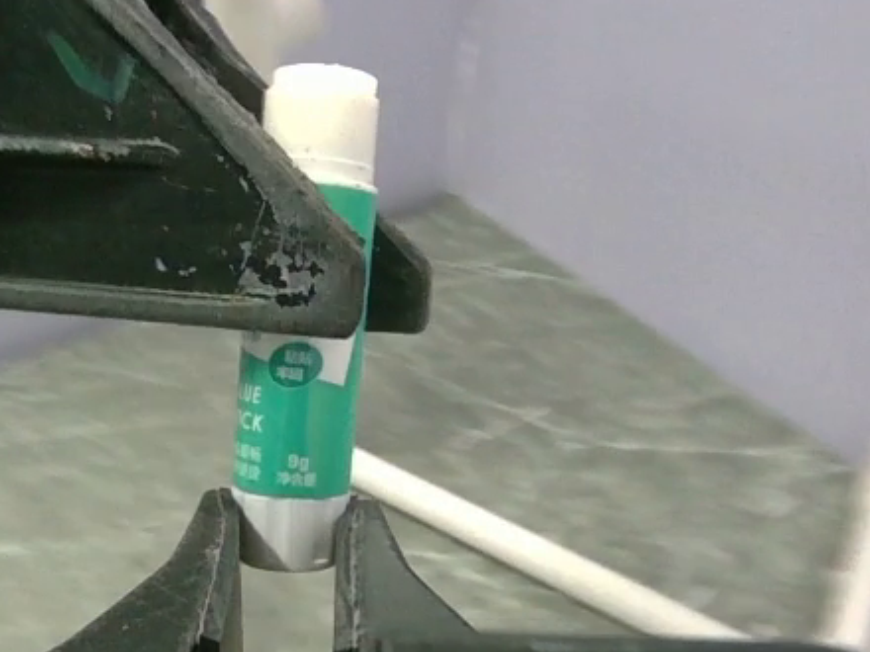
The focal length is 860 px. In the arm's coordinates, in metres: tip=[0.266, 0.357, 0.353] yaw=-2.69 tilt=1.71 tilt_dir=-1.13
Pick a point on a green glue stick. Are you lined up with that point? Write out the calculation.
Green glue stick: pixel (297, 376)
Spot straight below the gripper: (306, 518)
Gap right in the image ≈ 0.002 m
Gap up in the image ≈ 0.001 m
Image right, in the arm's axes = (cos(yaw), sin(yaw)) = (cos(-2.69), sin(-2.69)) = (-0.900, -0.436)
Image up, in the arm's axes = (-sin(yaw), cos(yaw)) = (0.436, -0.900)
Move = gap right * image right + gap up * image up = 0.002 * (-0.900, -0.436) + 0.001 * (0.436, -0.900) = (-0.001, -0.002) m
Target = tip + move = (0.266, 0.357) + (-0.001, -0.002) = (0.265, 0.355) m
Length of the move = sqrt((-0.001)^2 + (-0.002)^2) = 0.002 m
Lined up (within 0.02 m)? 0.002 < 0.02, so yes
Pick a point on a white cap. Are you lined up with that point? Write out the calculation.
White cap: pixel (321, 97)
Spot straight below the gripper: (306, 518)
Gap right in the image ≈ 0.006 m
Gap up in the image ≈ 0.027 m
Image right, in the arm's axes = (cos(yaw), sin(yaw)) = (cos(-2.69), sin(-2.69)) = (-0.900, -0.436)
Image up, in the arm's axes = (-sin(yaw), cos(yaw)) = (0.436, -0.900)
Move = gap right * image right + gap up * image up = 0.006 * (-0.900, -0.436) + 0.027 * (0.436, -0.900) = (0.006, -0.027) m
Target = tip + move = (0.266, 0.357) + (0.006, -0.027) = (0.272, 0.330) m
Length of the move = sqrt(0.006^2 + (-0.027)^2) = 0.028 m
Lined up (within 0.02 m)? 0.028 >= 0.02, so no
